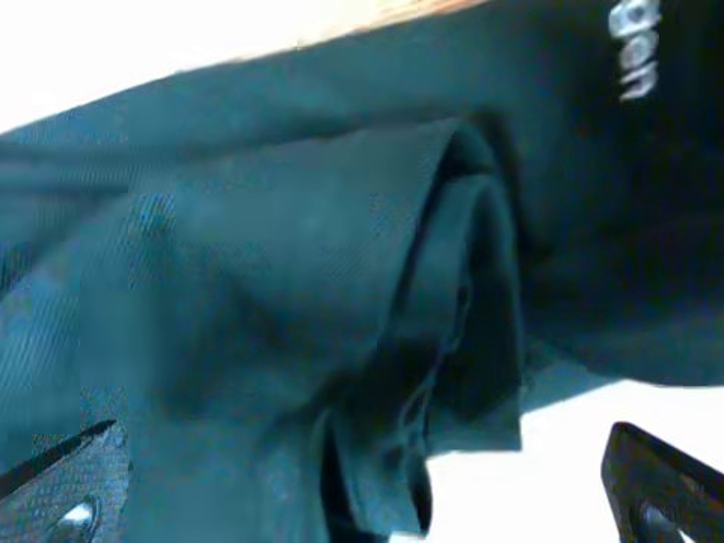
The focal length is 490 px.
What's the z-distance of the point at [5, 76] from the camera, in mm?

~121 millimetres

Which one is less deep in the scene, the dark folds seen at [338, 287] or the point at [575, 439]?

the dark folds seen at [338, 287]

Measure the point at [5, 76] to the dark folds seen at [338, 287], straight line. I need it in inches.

~3.8 inches

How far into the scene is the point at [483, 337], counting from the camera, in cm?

~13.9 centimetres

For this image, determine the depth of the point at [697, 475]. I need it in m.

~0.070 metres

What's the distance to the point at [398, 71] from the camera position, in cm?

~12.4 centimetres

